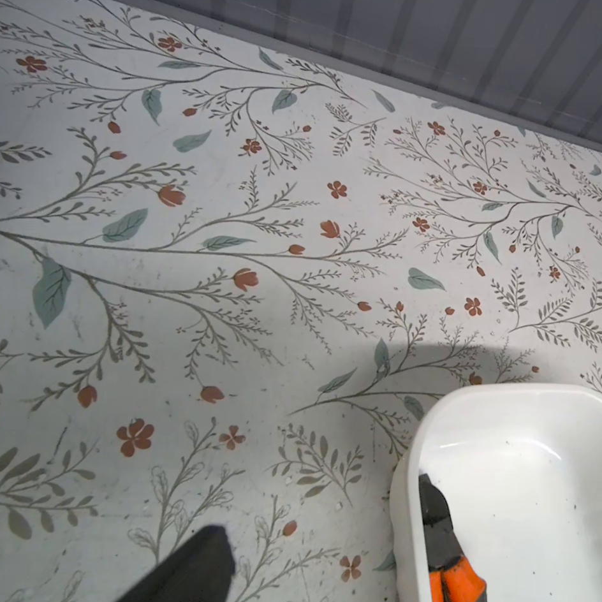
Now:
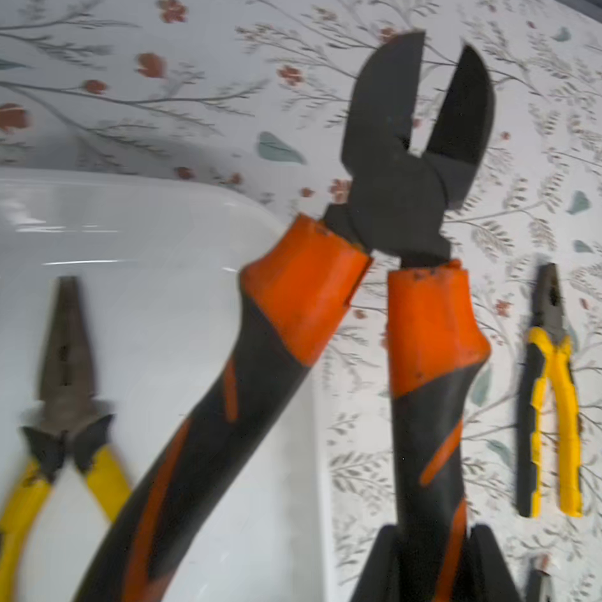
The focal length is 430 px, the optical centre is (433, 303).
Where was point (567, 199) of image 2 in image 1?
out of view
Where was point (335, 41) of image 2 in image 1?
[446, 196]
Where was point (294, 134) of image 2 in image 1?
[432, 267]
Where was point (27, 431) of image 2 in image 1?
hidden
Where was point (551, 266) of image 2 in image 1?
out of view
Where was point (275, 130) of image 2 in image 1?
[419, 266]
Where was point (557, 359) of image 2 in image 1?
out of view
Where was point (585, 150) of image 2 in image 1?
out of view
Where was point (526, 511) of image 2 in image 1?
out of view
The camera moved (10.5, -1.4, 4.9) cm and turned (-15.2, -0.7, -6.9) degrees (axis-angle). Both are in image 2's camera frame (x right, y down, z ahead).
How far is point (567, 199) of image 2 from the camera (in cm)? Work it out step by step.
In image 1: out of view, so can't triangulate
Depth ≈ 38.5 cm
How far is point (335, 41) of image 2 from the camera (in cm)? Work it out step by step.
In image 1: (446, 196)
Lens distortion: small, but non-square pixels can throw off triangulation
Depth ≈ 31.4 cm
